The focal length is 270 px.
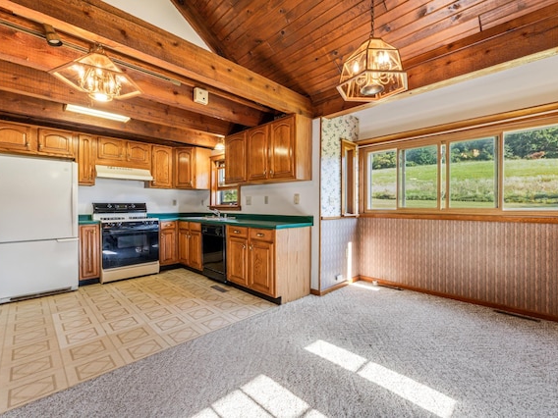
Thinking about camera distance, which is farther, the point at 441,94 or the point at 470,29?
the point at 441,94

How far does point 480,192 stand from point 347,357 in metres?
2.58

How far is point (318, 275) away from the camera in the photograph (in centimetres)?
356

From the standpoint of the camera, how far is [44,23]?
1.83 m

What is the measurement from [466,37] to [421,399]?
281 centimetres

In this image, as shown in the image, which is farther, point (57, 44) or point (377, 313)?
point (377, 313)

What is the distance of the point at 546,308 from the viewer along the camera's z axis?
272 cm

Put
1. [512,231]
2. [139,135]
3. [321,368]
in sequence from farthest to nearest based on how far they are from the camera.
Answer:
[139,135]
[512,231]
[321,368]

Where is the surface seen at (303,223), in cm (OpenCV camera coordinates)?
(32, 19, 358)

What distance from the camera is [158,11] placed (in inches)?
117

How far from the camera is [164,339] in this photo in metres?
2.40

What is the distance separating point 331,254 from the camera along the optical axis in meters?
3.73

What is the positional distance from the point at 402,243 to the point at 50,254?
470 centimetres

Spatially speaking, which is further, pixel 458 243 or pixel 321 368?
pixel 458 243

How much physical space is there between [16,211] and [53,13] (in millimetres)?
2733

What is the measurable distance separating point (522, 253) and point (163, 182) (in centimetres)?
528

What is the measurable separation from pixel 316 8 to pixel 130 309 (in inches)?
144

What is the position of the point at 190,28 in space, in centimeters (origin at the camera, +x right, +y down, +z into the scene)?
(-106, -215, 330)

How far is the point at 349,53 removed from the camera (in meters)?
2.80

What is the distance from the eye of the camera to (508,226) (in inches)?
116

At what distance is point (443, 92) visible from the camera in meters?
3.31

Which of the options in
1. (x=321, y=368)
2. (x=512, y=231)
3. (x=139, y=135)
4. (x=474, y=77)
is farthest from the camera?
(x=139, y=135)

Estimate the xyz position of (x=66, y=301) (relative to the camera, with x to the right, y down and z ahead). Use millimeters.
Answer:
(-2595, 1137, 3413)
